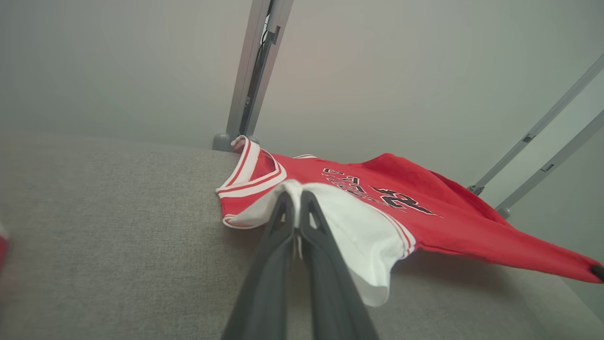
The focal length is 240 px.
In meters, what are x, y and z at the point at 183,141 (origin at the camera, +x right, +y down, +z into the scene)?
(-0.282, -0.067, 0.565)

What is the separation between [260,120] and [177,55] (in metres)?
0.222

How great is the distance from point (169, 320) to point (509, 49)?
0.904 meters

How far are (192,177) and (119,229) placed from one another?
0.307 feet

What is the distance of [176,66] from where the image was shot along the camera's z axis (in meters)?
0.465

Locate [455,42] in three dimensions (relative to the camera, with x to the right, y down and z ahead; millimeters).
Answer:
(376, -313, 583)

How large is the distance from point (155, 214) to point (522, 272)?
52.3cm

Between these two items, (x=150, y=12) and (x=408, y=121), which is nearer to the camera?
(x=150, y=12)

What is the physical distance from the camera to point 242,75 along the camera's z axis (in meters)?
0.517

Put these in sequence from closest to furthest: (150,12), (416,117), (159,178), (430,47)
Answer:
(159,178) < (150,12) < (430,47) < (416,117)

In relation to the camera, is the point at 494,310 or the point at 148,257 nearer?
the point at 148,257

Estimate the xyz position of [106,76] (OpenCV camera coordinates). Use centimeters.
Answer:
(-37.0, -17.7, 44.2)

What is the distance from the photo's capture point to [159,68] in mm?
460

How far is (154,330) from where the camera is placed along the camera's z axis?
13.7cm

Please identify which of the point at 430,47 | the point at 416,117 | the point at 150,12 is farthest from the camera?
the point at 416,117

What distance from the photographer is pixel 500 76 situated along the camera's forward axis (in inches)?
26.47

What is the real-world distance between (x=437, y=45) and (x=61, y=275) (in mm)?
751

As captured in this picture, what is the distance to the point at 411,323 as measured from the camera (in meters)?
0.203

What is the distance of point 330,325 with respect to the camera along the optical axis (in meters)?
0.055

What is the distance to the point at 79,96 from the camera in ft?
1.478

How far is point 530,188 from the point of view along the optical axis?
81.7 centimetres

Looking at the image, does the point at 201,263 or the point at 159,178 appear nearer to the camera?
the point at 201,263

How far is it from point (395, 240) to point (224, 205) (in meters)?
0.163
